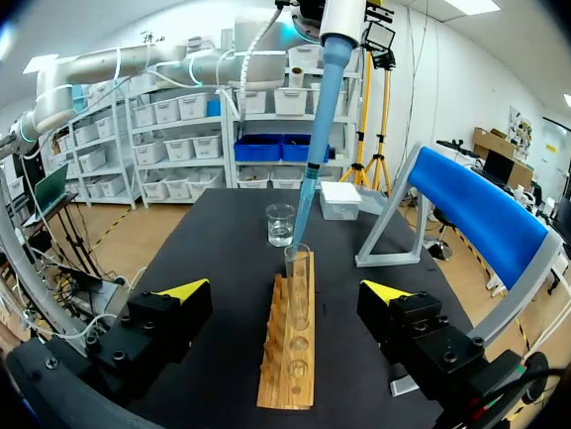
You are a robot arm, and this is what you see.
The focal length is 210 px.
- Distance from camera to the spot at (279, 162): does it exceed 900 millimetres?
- Yes.
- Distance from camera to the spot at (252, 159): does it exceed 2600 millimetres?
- No.
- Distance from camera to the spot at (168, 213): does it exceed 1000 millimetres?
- Yes.
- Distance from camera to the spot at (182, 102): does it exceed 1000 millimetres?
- Yes.
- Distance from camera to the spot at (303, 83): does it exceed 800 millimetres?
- Yes.
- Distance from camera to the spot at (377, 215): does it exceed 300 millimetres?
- Yes.
